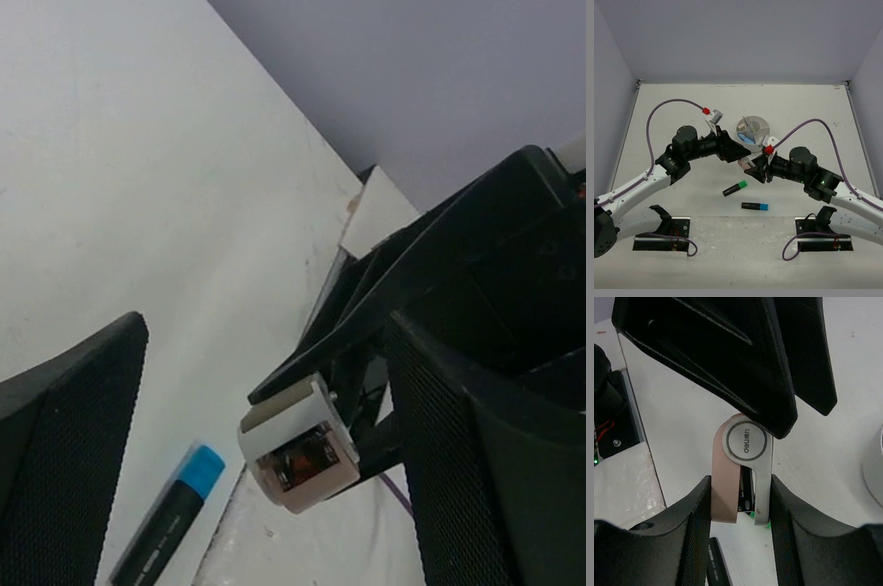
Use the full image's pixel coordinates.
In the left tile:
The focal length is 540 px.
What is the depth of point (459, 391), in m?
0.090
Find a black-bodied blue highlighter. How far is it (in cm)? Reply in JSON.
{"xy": [170, 517], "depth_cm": 35.2}
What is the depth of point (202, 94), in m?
0.574
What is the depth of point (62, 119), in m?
0.437
